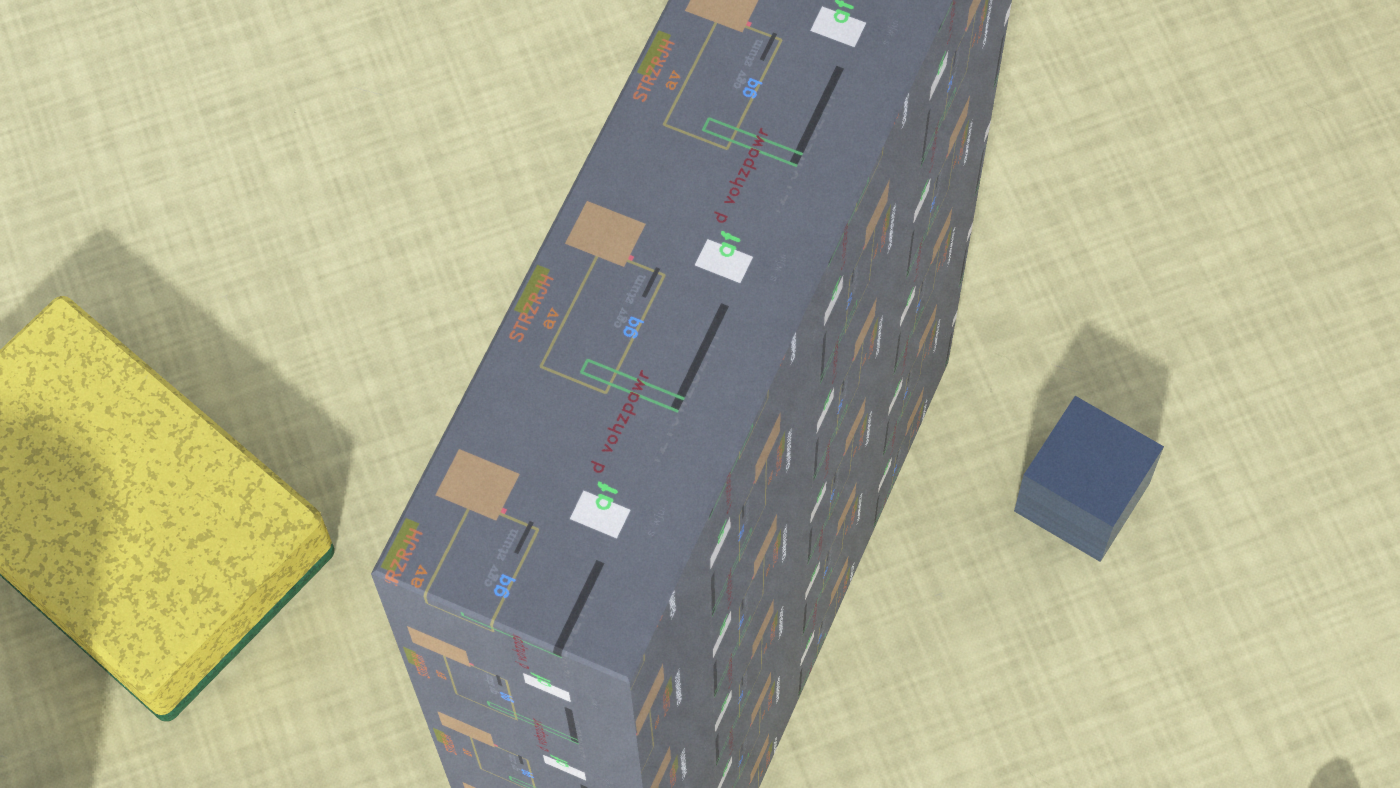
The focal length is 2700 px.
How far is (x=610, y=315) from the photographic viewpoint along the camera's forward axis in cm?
52.0

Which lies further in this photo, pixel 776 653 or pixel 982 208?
pixel 982 208

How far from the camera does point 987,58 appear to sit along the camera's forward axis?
638mm

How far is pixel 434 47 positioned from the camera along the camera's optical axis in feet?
2.894

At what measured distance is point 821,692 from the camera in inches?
31.25

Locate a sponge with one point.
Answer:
(139, 513)

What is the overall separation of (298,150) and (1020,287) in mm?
235

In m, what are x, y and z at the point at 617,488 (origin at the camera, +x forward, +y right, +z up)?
(0.505, -0.015, -0.018)

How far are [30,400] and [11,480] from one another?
2.6 centimetres

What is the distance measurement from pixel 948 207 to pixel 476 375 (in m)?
0.199

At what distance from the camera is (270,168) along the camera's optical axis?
0.865m

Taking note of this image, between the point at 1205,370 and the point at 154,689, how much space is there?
33.1 cm

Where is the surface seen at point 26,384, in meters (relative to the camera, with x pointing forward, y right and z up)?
(0.803, -0.200, 0.003)

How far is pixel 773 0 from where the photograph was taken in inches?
21.53

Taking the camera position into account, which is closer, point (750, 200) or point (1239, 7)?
point (750, 200)

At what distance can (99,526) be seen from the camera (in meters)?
0.785

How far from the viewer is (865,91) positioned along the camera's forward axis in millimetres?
538

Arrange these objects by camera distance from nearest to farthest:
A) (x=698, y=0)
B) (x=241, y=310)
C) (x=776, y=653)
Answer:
(x=698, y=0)
(x=776, y=653)
(x=241, y=310)
